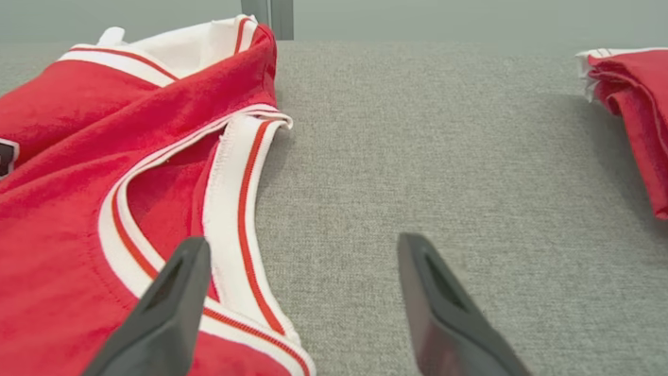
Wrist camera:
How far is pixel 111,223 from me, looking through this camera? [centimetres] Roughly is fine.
18 cm
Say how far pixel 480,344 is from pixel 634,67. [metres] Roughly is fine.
0.22 m
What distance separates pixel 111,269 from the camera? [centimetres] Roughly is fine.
16 cm
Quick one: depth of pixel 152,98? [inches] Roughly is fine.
9 in
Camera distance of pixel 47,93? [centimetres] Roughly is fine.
22 cm
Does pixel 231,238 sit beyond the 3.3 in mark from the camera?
yes
